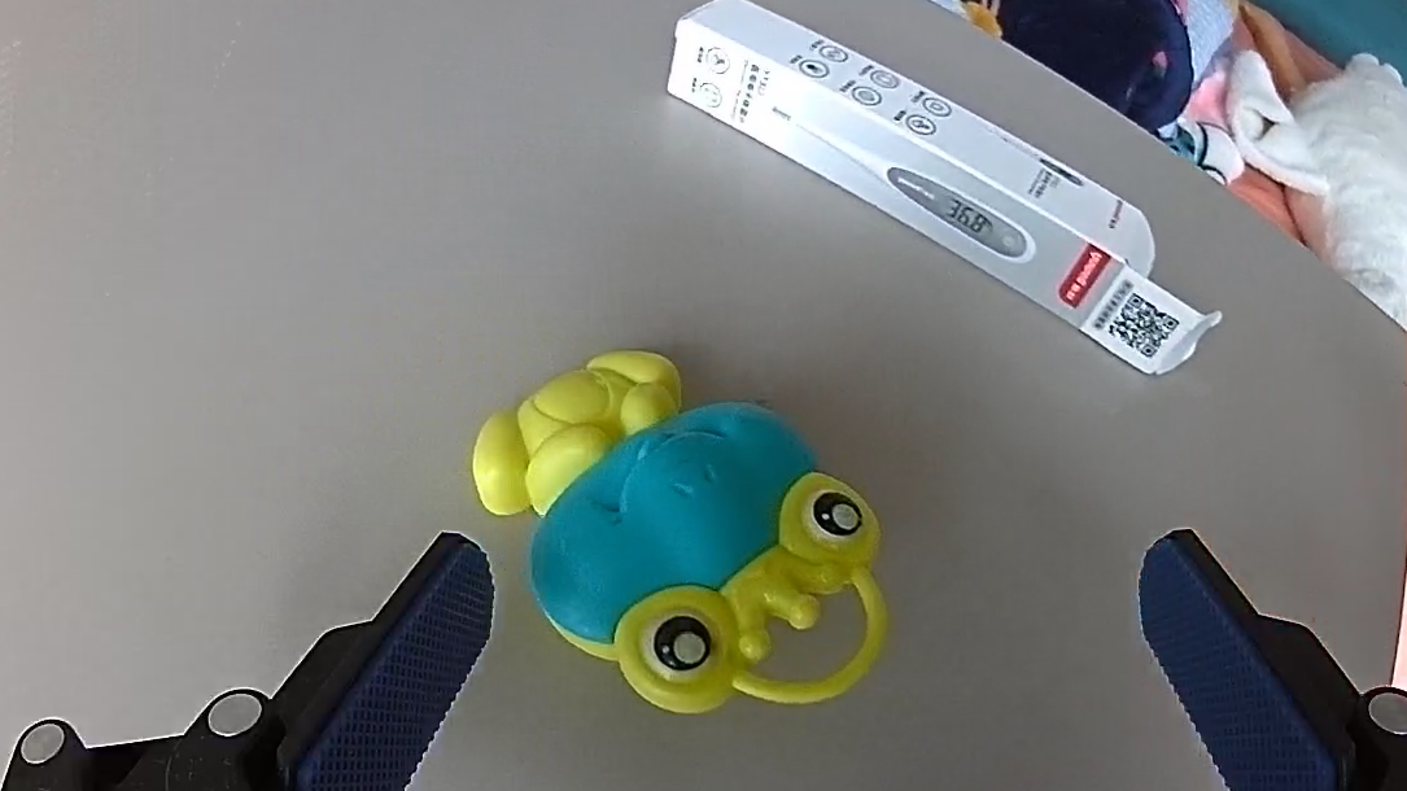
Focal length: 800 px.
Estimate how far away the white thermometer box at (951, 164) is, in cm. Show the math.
Real size ≈ 3.5 cm
Edges: (914, 228), (979, 118)
Size in pixels = √((979 - 914)² + (228 - 118)²) = 128 px
Depth = focal length × real size / size in pixels = 800 × 3.5 / 128 = 21.9 cm
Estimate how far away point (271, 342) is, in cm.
14.5
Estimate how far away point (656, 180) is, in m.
0.21
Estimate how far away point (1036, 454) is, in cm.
18.2
